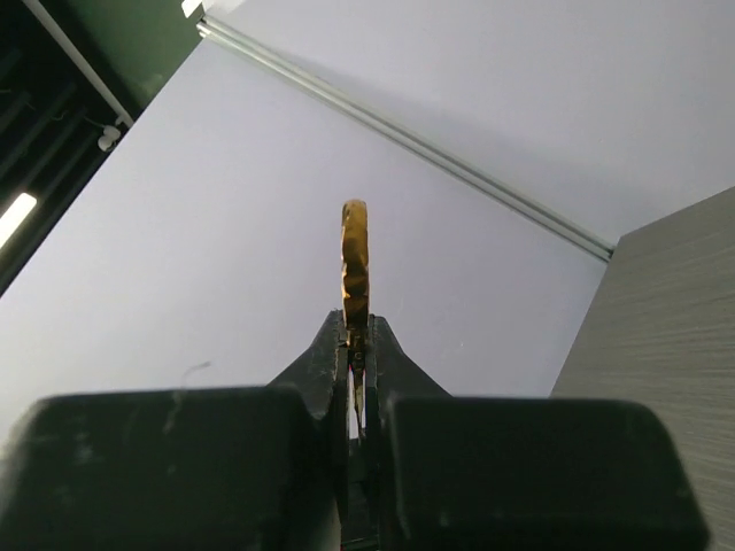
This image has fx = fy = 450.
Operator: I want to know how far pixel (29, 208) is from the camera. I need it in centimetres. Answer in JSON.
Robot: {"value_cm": 192.6}
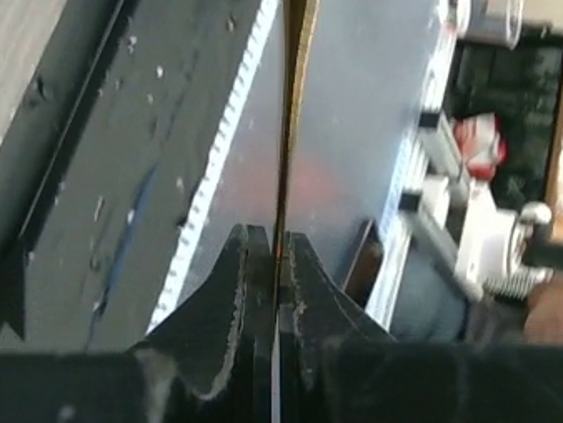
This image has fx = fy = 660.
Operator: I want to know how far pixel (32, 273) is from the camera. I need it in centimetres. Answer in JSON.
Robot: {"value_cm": 32.4}
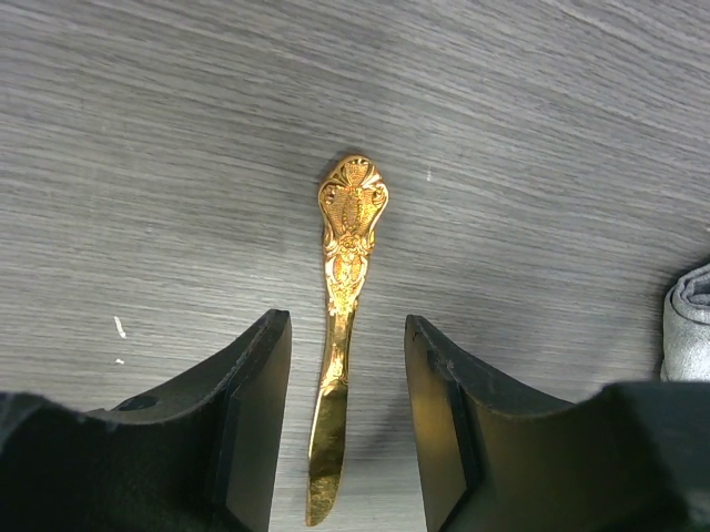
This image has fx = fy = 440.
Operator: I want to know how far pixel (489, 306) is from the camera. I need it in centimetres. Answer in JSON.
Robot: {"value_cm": 20.5}
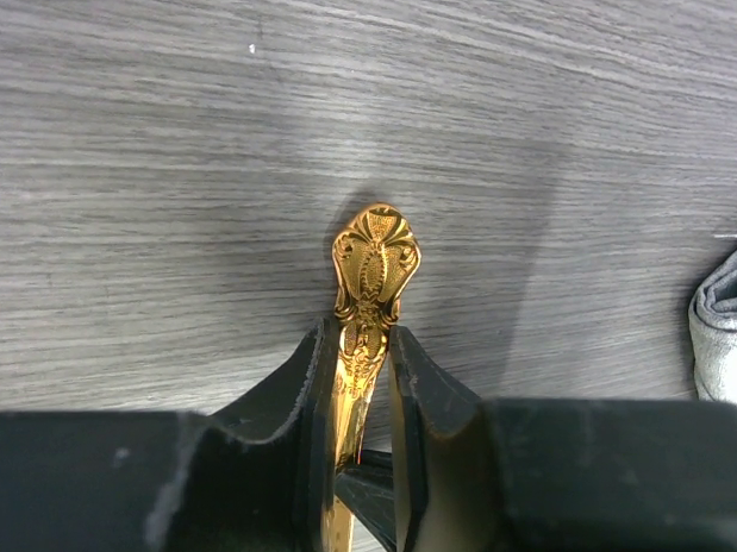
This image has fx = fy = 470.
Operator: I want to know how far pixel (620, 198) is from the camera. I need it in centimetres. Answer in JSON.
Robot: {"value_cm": 18.4}
